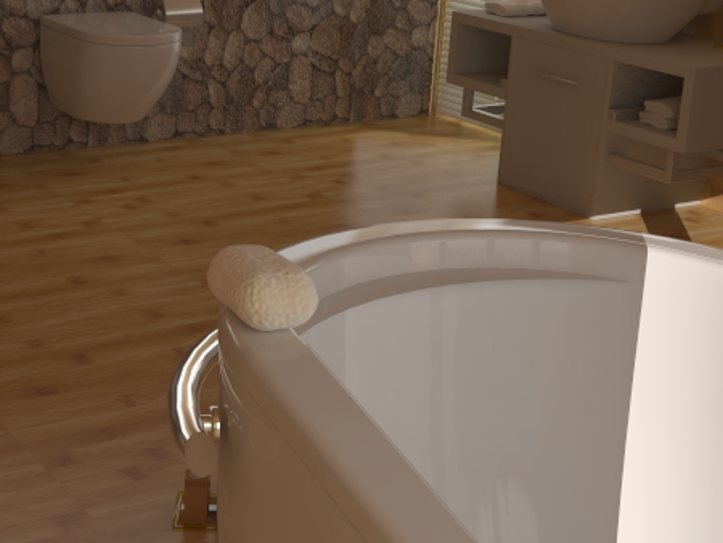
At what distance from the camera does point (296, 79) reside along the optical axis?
18.6ft

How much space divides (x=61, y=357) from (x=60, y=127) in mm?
1977

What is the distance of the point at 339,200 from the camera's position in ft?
15.8

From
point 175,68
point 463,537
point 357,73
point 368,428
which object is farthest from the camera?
point 357,73

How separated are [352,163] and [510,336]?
316 cm

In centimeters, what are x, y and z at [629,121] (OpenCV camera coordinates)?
(85, -48, 466)

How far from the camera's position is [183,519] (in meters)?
2.64

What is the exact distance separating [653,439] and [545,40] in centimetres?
288

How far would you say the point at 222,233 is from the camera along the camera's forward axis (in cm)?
435

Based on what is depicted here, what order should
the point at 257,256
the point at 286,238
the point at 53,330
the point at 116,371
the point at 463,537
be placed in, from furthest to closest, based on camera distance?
the point at 286,238 → the point at 53,330 → the point at 116,371 → the point at 257,256 → the point at 463,537

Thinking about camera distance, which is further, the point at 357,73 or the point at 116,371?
the point at 357,73

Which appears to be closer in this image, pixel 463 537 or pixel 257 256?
pixel 463 537

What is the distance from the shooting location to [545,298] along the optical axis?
2.18 metres

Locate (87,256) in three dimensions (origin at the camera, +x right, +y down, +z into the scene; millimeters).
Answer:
(-788, -43, 4053)

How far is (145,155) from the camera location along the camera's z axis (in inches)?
205

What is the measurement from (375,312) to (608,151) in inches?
110

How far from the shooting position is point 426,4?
5.96m

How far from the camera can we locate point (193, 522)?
8.66 feet

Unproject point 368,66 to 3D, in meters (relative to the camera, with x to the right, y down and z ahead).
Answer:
(0.03, -0.84, 5.88)

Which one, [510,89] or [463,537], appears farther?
[510,89]

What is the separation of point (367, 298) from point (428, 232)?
0.19 meters

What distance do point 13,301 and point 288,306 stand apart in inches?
85.0

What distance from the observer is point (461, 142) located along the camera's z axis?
574 cm
